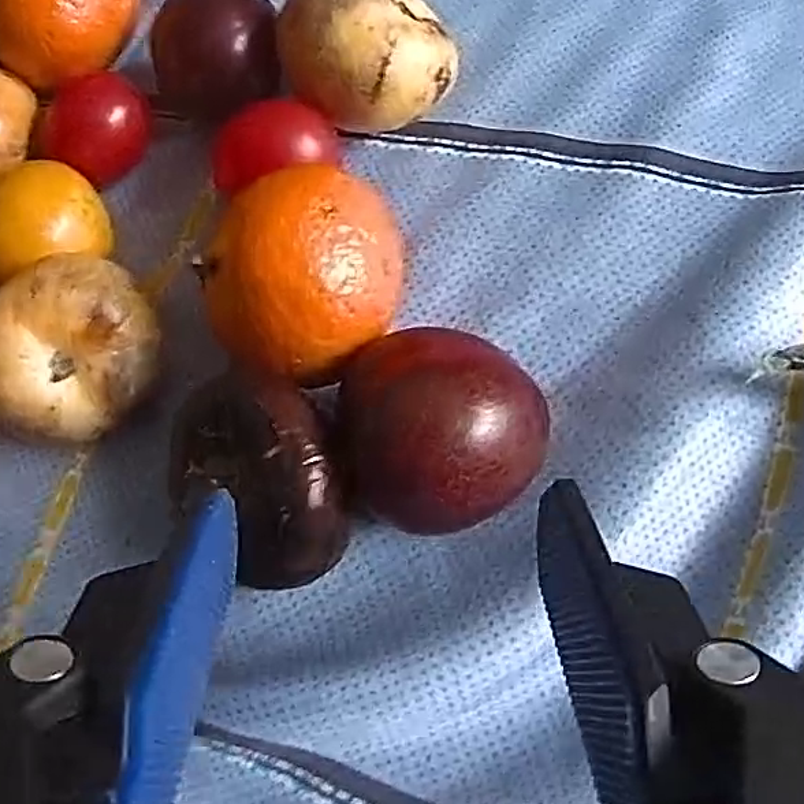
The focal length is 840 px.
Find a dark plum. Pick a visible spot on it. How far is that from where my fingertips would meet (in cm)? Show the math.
Where the fingertips would meet: pixel (396, 522), depth ≈ 12.9 cm
Dark plum: pixel (443, 428), depth ≈ 14.4 cm
Forward = object depth - fingertip depth = 14.4 - 12.9 = 1.5 cm
Right of the fingertips ≈ 0.8 cm
Down from the fingertips ≈ -1.3 cm
Distance = √(forward² + right² + down²) = √(1.5² + 0.8² + (-1.3)²) = 2.1 cm
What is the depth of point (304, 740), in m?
0.144
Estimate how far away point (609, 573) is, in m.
0.093
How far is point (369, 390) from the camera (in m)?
0.152
